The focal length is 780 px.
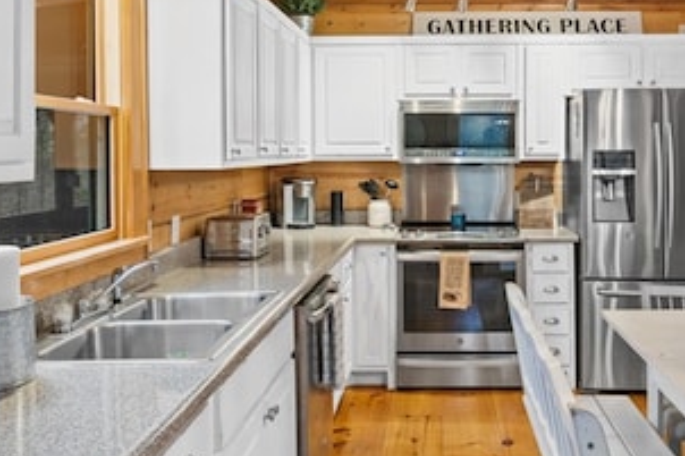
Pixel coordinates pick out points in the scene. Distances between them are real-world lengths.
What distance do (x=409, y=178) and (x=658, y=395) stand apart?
2.45 m

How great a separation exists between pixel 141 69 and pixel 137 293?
34.0 inches

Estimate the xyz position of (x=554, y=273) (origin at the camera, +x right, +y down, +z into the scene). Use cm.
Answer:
(121, 26, 435)

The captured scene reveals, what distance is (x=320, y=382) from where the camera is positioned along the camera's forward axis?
120 inches

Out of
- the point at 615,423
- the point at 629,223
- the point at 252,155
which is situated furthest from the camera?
the point at 629,223

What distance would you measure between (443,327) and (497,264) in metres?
0.48

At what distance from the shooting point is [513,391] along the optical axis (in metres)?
4.44

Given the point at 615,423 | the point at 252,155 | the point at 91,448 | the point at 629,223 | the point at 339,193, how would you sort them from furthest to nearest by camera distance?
the point at 339,193 → the point at 629,223 → the point at 252,155 → the point at 615,423 → the point at 91,448

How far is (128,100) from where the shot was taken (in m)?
3.02

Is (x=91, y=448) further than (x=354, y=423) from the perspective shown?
No

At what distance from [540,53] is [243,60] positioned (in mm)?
2098

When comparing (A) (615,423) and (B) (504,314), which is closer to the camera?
(A) (615,423)

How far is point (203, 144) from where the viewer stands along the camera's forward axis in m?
3.12

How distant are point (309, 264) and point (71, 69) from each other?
1.22m

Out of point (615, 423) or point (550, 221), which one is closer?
point (615, 423)

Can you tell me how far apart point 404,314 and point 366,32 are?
2020 millimetres

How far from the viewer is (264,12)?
12.4 feet

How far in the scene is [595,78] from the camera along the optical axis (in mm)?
4631

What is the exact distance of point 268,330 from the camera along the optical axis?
2.38 meters

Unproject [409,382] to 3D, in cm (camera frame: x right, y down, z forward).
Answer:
(39, 87, 450)

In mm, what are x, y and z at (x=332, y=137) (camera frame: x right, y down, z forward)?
(-52, -569, 4889)

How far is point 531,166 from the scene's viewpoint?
5.03 m

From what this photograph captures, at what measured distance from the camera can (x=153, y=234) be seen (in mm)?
3308
